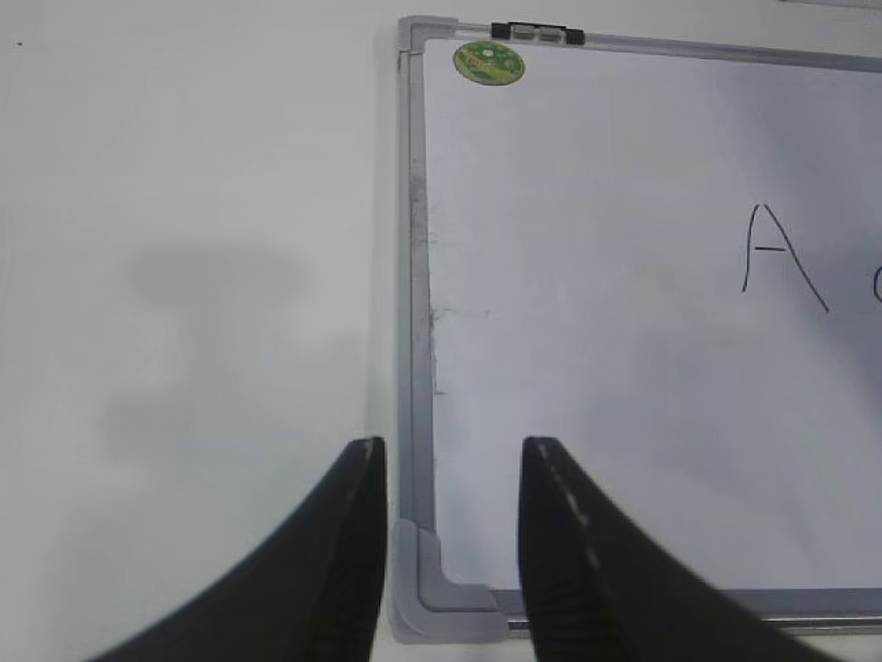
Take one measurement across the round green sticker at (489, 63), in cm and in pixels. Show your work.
True size ≈ 4.9 cm
Edge pixels: (455, 63), (522, 63)
Size in the image = 522 - 455 = 67 px
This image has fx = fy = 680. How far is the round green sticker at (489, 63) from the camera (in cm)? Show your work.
Distance from the camera = focal length · true size / size in the image = 680 · 4.9 / 67 = 49.7 cm
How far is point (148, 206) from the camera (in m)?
0.37
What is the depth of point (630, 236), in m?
0.40
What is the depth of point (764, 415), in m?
0.34
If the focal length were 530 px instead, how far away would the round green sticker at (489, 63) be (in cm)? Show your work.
Distance from the camera = focal length · true size / size in the image = 530 · 4.9 / 67 = 38.8 cm
